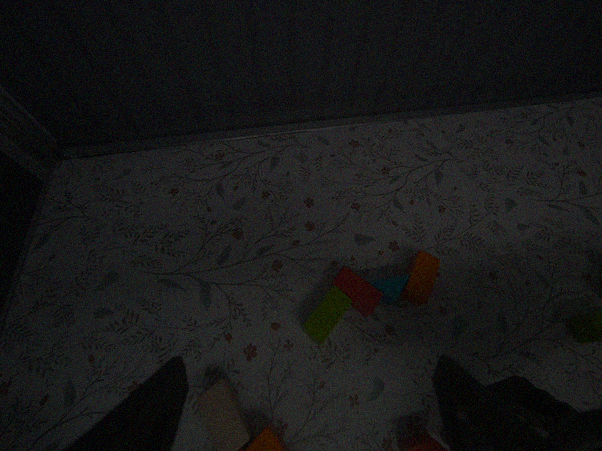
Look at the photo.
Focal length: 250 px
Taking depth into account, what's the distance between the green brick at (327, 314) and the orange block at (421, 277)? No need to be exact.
130 mm

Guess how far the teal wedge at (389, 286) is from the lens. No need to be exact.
313 mm

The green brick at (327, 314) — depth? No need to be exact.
296 mm

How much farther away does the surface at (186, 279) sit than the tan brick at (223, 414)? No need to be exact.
89 mm

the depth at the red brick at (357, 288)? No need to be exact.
312 mm

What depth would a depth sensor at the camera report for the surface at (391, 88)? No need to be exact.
479 mm

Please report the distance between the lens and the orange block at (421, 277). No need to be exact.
319 mm

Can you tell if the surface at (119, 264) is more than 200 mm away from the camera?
Yes

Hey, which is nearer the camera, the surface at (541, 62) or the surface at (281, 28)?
The surface at (281, 28)

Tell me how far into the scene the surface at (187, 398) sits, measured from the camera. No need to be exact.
283 mm

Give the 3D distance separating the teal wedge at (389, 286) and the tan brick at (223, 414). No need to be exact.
222 mm

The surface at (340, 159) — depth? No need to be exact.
442 mm

